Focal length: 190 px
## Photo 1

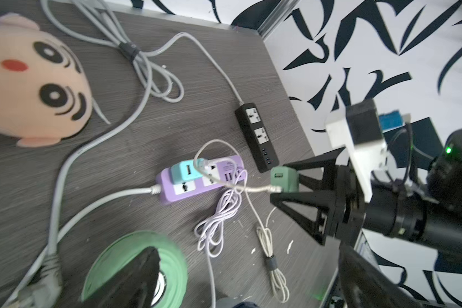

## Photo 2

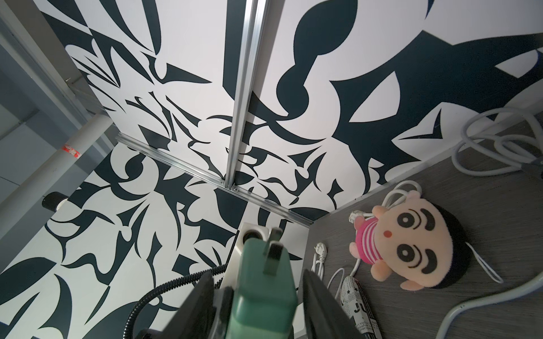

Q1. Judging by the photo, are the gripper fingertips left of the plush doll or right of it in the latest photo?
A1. left

